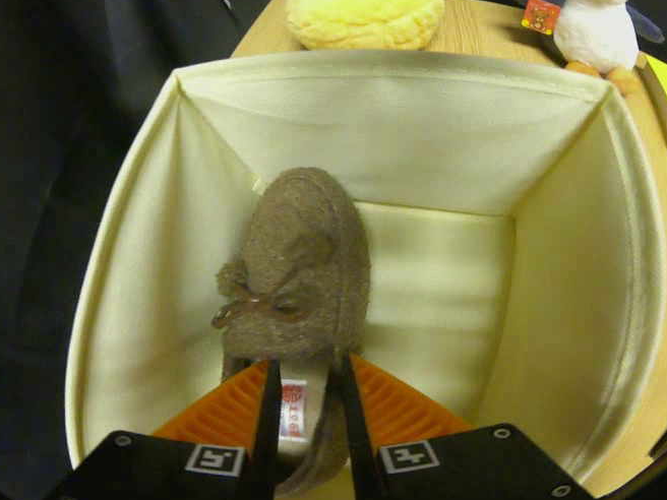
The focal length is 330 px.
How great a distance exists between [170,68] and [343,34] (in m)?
0.578

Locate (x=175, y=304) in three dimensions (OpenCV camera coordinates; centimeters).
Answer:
(-8.9, 3.7, 17.2)

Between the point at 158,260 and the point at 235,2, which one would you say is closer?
the point at 158,260

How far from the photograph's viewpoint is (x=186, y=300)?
181 millimetres

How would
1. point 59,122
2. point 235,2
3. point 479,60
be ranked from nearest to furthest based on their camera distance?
point 479,60 → point 59,122 → point 235,2

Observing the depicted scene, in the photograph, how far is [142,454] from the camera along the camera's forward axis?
0.062 metres

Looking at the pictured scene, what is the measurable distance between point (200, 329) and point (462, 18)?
0.495 metres

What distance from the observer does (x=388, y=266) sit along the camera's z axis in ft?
0.801

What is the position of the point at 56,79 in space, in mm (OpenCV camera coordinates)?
(-542, -375, 396)

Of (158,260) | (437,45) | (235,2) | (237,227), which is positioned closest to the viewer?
(158,260)

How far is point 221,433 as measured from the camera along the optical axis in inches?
3.32

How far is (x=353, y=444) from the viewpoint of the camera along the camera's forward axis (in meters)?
0.082

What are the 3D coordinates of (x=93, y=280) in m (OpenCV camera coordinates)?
(-0.103, 0.018, 0.117)

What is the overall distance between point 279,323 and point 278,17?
0.470 metres

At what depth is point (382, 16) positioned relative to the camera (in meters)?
0.226

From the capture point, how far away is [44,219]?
450 mm

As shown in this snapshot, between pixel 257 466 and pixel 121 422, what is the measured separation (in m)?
0.112

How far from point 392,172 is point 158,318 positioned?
169mm

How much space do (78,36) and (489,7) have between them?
77.5 cm

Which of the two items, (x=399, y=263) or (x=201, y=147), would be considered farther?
(x=399, y=263)

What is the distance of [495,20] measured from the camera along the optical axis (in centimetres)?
30.2

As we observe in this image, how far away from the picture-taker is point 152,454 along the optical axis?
0.205 ft

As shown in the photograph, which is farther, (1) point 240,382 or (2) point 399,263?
(2) point 399,263
